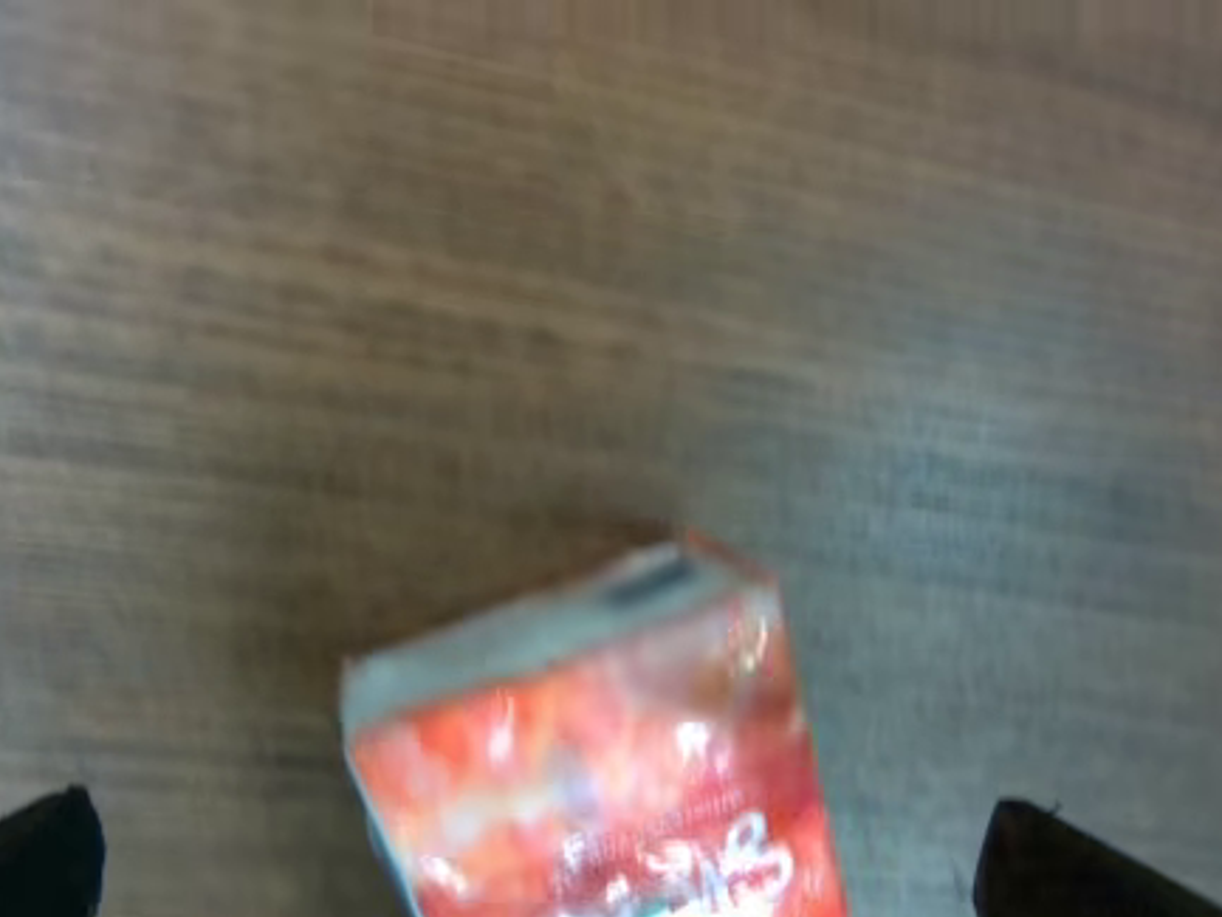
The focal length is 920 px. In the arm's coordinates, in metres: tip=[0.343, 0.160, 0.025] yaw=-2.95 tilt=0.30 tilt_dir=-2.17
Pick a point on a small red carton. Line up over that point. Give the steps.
Small red carton: at (591, 777)
Going straight down, the gripper lands at: (532, 827)
Offset right in the image ~ 0.006 m
Offset up in the image ~ 0.006 m
Image right, in the arm's axes = (cos(yaw), sin(yaw)) = (cos(-2.95), sin(-2.95)) = (-0.982, -0.190)
Image up, in the arm's axes = (-sin(yaw), cos(yaw)) = (0.190, -0.982)
Move = offset right * image right + offset up * image up = 0.006 * (-0.982, -0.190) + 0.006 * (0.190, -0.982) = (-0.005, -0.007) m
Goal = tip + move = (0.343, 0.160) + (-0.005, -0.007) = (0.338, 0.153) m
Length of the move = sqrt((-0.005)**2 + (-0.007)**2) = 0.009 m
Lined up already (within 0.02 m)? 0.009 < 0.02, so yes
